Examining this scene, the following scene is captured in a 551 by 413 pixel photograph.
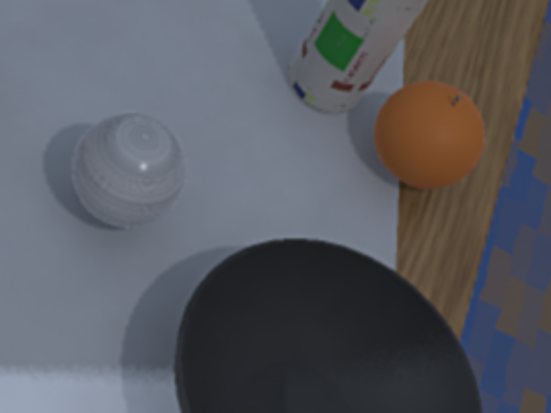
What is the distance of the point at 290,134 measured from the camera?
80.0cm

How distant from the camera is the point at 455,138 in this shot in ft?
2.513

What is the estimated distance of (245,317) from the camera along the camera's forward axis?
691 millimetres

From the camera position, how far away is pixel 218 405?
667 mm

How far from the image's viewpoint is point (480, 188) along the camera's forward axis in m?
0.836

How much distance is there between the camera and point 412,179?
784mm

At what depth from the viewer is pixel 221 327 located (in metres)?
0.678
